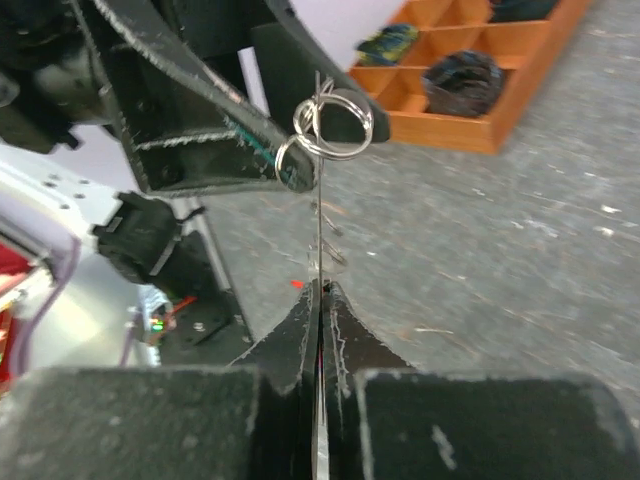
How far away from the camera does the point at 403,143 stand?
0.558 meters

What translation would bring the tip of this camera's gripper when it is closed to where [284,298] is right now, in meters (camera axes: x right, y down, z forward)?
(-0.041, 0.049, 0.344)

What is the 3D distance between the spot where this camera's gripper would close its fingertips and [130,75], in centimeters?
11.6

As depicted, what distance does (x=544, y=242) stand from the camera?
388mm

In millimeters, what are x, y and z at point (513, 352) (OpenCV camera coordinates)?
(156, 91, 344)

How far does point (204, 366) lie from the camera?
0.482 meters

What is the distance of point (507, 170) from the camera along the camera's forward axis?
0.455 m

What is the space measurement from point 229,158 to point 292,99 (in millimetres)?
67

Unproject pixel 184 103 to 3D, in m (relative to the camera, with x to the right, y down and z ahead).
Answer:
(-0.055, -0.055, 0.175)

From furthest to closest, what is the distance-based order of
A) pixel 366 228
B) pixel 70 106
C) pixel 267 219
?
pixel 267 219, pixel 366 228, pixel 70 106

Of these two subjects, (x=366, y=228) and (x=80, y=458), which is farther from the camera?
(x=366, y=228)

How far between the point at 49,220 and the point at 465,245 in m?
0.697

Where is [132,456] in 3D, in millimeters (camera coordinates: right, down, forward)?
(-13, 15, 30)

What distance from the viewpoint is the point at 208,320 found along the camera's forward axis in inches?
20.34

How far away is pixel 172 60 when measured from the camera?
0.157 meters

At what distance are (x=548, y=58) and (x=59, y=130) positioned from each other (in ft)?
1.698

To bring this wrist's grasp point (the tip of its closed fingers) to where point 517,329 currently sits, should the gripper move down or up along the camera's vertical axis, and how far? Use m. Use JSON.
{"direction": "down", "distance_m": 0.057}

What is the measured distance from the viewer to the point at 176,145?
0.612 feet

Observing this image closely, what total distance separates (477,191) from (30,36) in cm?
39.8

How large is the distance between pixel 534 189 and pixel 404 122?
17.6cm

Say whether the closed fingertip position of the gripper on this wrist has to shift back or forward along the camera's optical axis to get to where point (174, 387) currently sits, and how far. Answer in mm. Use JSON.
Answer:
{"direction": "back", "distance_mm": 116}

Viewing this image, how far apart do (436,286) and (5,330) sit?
703mm

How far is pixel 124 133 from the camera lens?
179 mm

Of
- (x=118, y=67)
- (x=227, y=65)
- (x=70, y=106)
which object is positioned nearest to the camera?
(x=118, y=67)

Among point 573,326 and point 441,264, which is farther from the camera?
point 441,264

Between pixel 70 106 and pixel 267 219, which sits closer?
pixel 70 106

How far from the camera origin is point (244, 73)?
24.3cm
